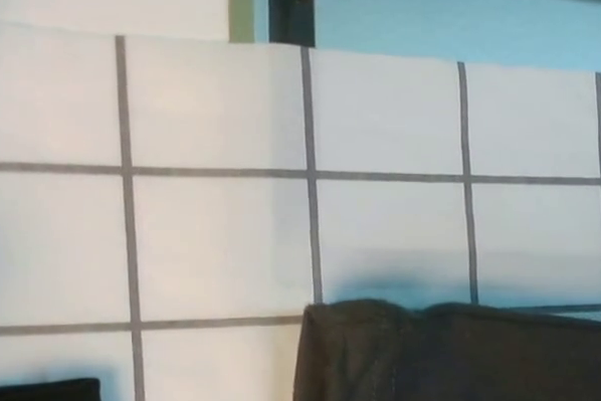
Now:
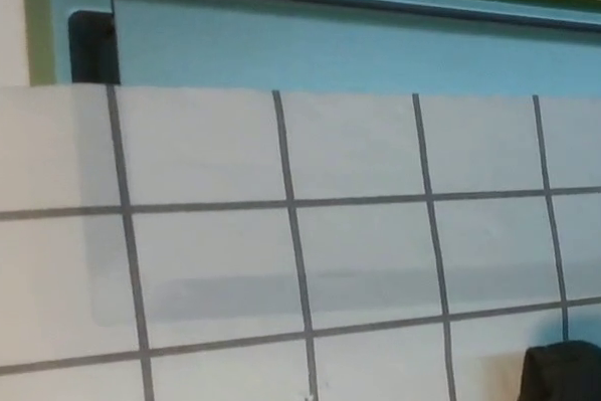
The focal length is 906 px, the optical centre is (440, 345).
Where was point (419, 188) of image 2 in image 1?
[595, 171]
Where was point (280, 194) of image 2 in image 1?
[457, 168]
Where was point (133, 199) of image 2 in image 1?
[318, 164]
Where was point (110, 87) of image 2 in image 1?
[304, 49]
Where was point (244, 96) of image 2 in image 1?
[430, 66]
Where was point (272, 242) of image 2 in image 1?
[446, 217]
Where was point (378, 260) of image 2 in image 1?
[549, 242]
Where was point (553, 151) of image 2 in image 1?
out of view
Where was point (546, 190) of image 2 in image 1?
out of view
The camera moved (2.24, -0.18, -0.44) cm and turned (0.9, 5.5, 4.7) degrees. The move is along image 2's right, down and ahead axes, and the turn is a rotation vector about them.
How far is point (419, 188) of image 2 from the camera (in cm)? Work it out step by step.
Match in image 1: (595, 171)
Lens distortion: small
With the camera's turn undone = (595, 171) rotated by (-0.9, -5.5, -4.7) degrees = (493, 179)
Disparity in x = 493 − 419 = 74 px
Pixels from centre = 493 − 440 = 53 px
Depth = (focal length × move right − pixels from centre × move ahead) ÷ disparity = (906 × 2.24 − 53 × (-0.44)) ÷ 74 = (2029.44 − (-23.32)) ÷ 74 = 2052.76 ÷ 74 = 27.7 cm
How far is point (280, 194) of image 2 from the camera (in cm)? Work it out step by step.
Match in image 1: (457, 168)
Lens distortion: small
With the camera's turn undone = (457, 168) rotated by (-0.9, -5.5, -4.7) degrees = (356, 185)
Disparity in x = 356 − 280 = 76 px
Pixels from centre = 356 − 440 = -84 px
Depth = (focal length × move right − pixels from centre × move ahead) ÷ disparity = (906 × 2.24 − (-84) × (-0.44)) ÷ 76 = (2029.44 − 36.96) ÷ 76 = 1992.48 ÷ 76 = 26.2 cm
